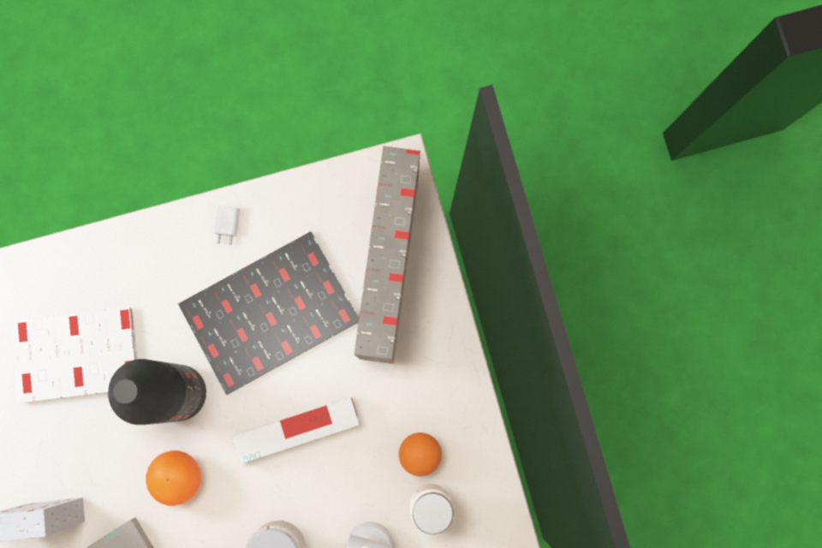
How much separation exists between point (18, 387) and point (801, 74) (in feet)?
4.948

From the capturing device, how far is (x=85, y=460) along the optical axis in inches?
63.59

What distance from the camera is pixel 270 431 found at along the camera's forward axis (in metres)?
1.585

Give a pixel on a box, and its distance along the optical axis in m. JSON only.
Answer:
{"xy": [40, 519], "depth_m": 1.430}

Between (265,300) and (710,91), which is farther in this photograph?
(710,91)

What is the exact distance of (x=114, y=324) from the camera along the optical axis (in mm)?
1621

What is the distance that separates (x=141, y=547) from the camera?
1.572m

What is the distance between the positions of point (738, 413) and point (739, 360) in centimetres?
12.6

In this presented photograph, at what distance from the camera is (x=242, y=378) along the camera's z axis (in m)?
1.621

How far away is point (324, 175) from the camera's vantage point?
1.670m

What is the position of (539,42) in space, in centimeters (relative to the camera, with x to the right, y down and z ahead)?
(32.3, -58.4, 265.5)

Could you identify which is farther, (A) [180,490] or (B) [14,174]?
(B) [14,174]

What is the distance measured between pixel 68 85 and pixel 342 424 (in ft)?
4.817

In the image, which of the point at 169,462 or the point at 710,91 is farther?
the point at 710,91

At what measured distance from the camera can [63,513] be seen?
4.960ft

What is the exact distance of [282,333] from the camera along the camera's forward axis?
5.348 feet

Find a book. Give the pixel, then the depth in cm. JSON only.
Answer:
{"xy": [70, 353], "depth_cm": 161.5}

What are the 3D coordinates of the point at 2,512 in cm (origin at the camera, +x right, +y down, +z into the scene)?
(-56.9, 33.2, 146.4)

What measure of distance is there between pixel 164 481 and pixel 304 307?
0.332 meters
